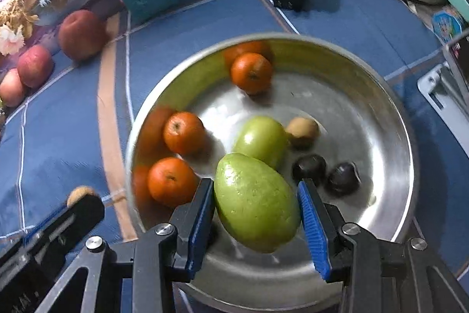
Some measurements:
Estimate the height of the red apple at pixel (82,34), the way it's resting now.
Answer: 0.059 m
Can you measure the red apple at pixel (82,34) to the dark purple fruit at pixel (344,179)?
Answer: 0.355 m
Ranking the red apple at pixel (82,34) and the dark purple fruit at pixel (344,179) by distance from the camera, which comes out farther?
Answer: the red apple
